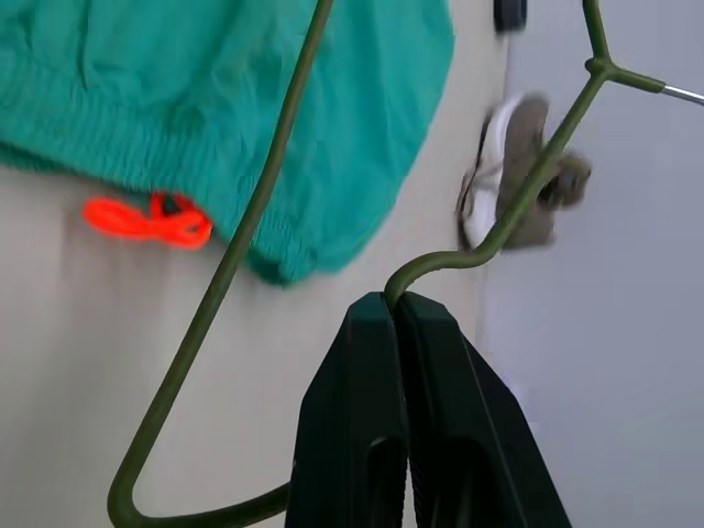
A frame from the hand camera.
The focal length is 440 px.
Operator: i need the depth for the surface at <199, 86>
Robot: Roughly 16.7 cm
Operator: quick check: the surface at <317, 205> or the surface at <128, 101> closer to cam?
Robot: The surface at <128, 101>
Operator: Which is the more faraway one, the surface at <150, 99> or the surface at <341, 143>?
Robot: The surface at <341, 143>
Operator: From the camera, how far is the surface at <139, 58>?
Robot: Roughly 14.8 cm
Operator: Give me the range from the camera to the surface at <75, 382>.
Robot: Roughly 15.3 cm
